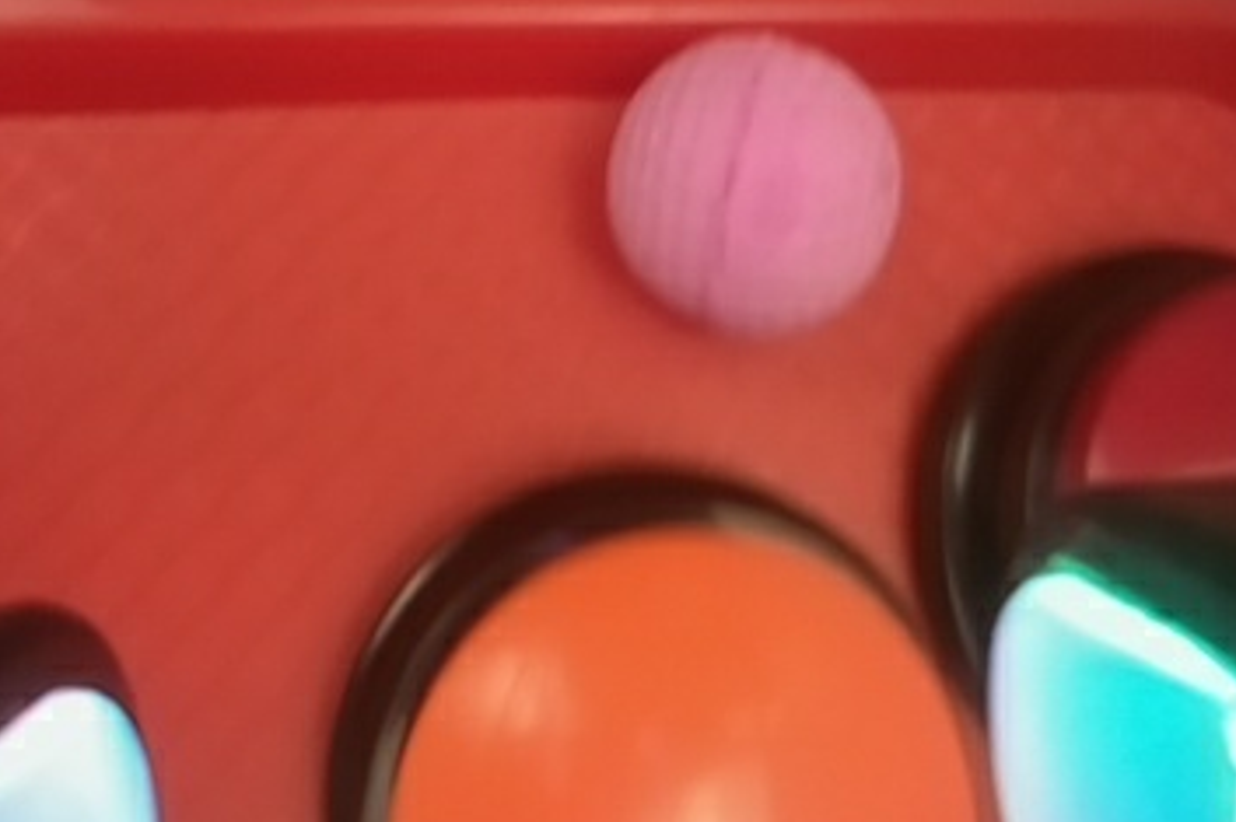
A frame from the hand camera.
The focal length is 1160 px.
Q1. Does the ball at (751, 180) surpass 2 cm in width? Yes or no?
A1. Yes

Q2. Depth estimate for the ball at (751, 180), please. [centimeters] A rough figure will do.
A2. The estimated depth of the ball at (751, 180) from the camera is 14 cm.

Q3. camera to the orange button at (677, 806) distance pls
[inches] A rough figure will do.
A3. Seen from the camera, the orange button at (677, 806) lies at a depth of 5 in.

